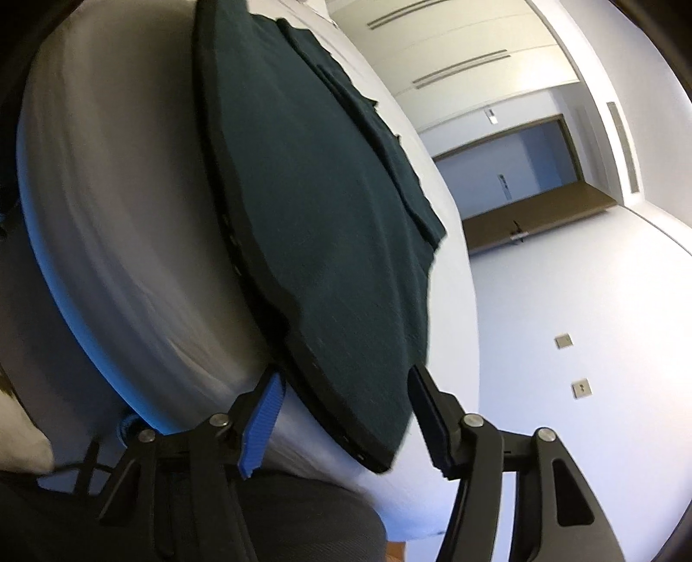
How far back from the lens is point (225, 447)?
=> Maybe 6.5 cm.
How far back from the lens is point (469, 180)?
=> Maybe 300.2 cm.
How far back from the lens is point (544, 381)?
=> Maybe 102.9 cm.
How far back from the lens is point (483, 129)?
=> Maybe 204.9 cm.
